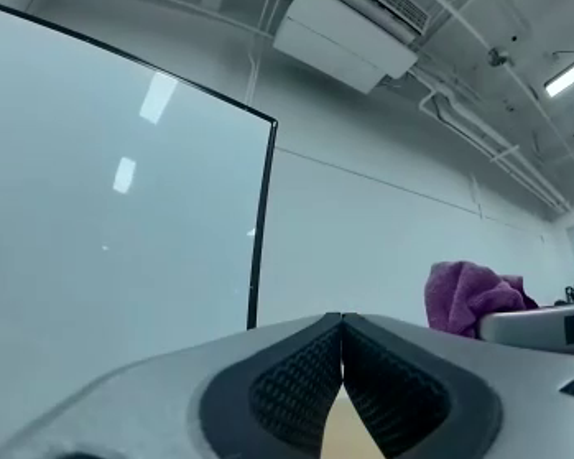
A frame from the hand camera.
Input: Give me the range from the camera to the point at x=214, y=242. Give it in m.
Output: 0.544 m.
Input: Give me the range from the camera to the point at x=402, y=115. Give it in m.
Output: 2.170 m.
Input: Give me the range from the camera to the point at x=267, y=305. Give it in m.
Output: 1.258 m.
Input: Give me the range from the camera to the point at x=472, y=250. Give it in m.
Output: 1.975 m.
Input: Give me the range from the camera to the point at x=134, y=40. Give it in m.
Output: 1.289 m.
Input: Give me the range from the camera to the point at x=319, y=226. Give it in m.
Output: 1.484 m.
